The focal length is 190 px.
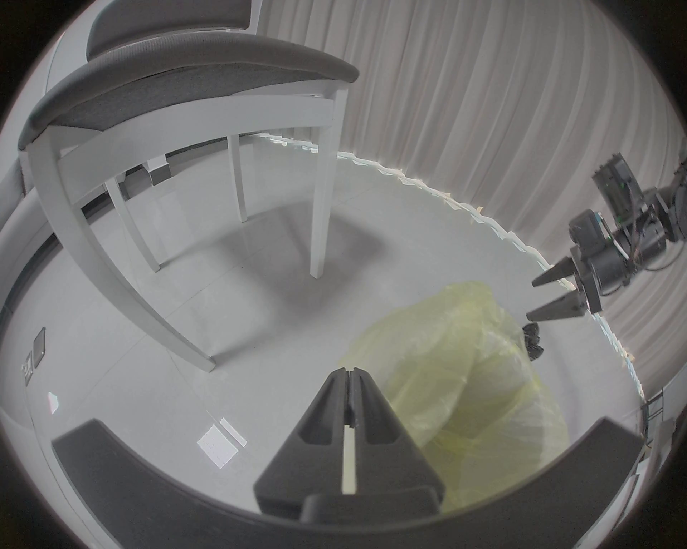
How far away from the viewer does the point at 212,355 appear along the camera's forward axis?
31.1 cm

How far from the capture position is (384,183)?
1.065m

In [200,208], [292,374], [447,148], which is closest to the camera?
[292,374]

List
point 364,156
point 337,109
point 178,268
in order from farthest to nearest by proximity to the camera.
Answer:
1. point 364,156
2. point 178,268
3. point 337,109

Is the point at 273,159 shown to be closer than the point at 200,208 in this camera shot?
No

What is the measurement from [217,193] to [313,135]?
1099 mm

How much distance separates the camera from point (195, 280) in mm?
414

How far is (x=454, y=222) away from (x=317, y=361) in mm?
962

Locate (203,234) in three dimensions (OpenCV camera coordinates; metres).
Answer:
(-0.477, -0.140, 0.527)

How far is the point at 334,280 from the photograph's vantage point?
0.494 metres

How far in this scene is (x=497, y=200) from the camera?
3.006 ft

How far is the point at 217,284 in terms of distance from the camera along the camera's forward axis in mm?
419

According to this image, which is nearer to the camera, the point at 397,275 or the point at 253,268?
the point at 253,268

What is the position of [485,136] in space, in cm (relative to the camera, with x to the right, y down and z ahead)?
(81.8, -80.8, 74.4)

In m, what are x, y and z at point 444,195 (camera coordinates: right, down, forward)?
(0.684, -0.545, 1.102)

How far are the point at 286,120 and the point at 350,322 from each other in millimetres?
393

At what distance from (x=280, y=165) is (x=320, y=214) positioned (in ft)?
3.115

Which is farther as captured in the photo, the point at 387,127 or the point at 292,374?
the point at 387,127

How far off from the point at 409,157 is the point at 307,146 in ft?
3.046

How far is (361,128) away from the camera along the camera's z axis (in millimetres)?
1127

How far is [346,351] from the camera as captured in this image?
14.74 inches

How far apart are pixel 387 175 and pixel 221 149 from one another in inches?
55.51

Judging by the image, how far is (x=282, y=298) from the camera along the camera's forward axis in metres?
0.432
